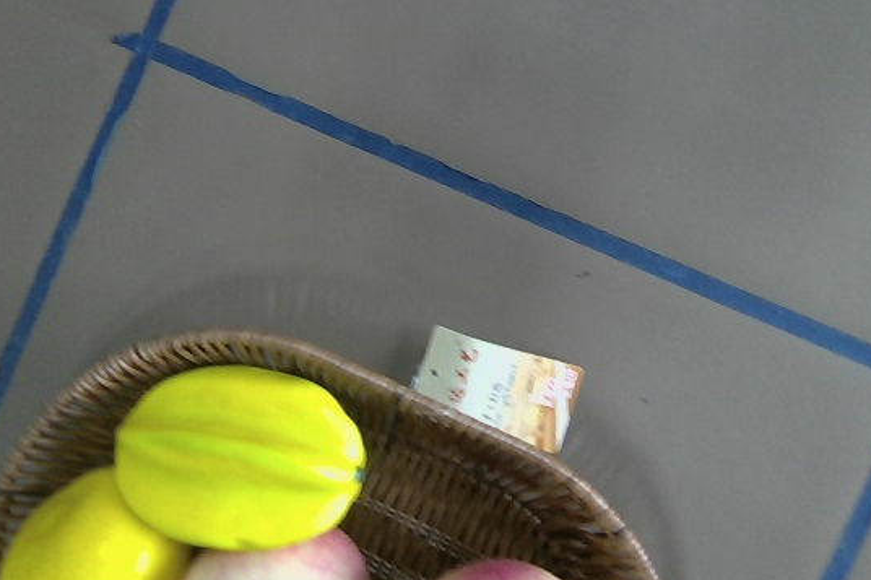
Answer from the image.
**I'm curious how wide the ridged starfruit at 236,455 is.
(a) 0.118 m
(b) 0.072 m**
b

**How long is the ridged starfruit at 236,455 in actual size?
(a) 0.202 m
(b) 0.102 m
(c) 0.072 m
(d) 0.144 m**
b

